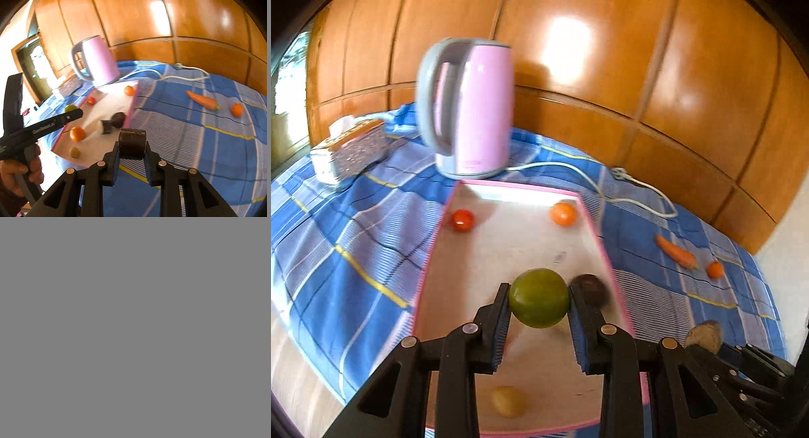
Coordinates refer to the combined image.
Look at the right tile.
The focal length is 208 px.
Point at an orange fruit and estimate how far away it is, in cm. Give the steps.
Position in the image: (563, 213)
Edge pixels: (549, 213), (578, 213)
Apparent size = 578 - 549 = 29 px
Physical size ≈ 4.1 cm
Depth = focal length · physical size / apparent size = 208 · 4.1 / 29 = 29.4 cm
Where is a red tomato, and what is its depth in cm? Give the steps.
Position in the image: (463, 220)
Edge pixels: (449, 217), (475, 224)
Apparent size = √((475 - 449)² + (224 - 217)²) = 27 px
Physical size ≈ 3.2 cm
Depth = focal length · physical size / apparent size = 208 · 3.2 / 27 = 24.7 cm
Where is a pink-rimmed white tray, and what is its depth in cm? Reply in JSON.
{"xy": [506, 243], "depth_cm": 25.2}
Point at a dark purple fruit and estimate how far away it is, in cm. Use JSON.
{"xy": [590, 290], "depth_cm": 20.0}
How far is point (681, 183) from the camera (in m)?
0.463
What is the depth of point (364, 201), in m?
0.250
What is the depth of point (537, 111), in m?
0.445
